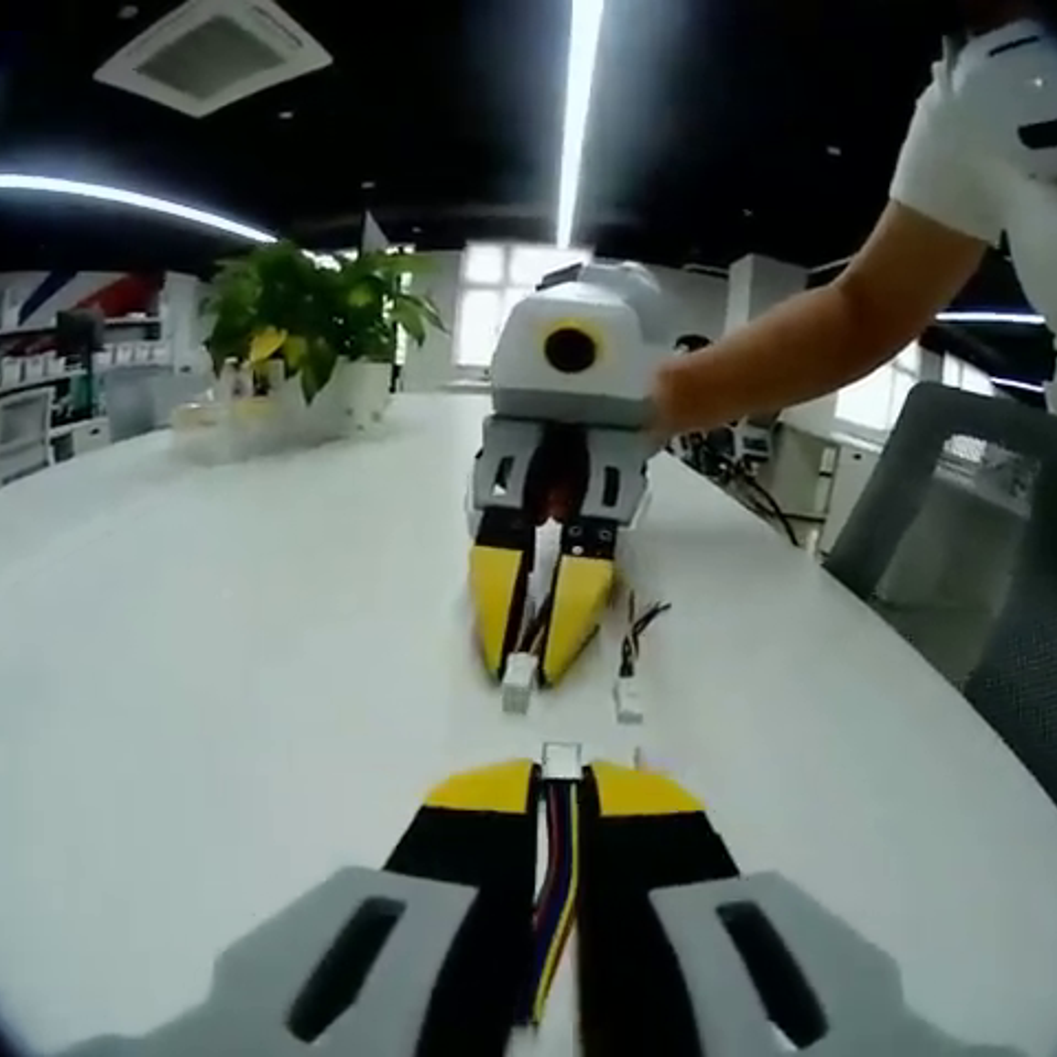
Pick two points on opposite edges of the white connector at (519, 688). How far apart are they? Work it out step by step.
True span ≈ 2.2 cm
Endpoints: (519, 652), (519, 714)
Span in pixels = 714 − 652 = 62 px
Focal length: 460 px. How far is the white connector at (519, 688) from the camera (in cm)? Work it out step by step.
Depth = focal length × true span ÷ span in pixels = 460 × 2.2 ÷ 62 = 16.3 cm
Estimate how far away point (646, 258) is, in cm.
501.8
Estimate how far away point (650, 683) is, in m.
0.174
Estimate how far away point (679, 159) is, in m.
2.673
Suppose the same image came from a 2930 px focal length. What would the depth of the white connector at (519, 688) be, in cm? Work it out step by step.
Depth = focal length × true span ÷ span in pixels = 2930 × 2.2 ÷ 62 = 104.0 cm
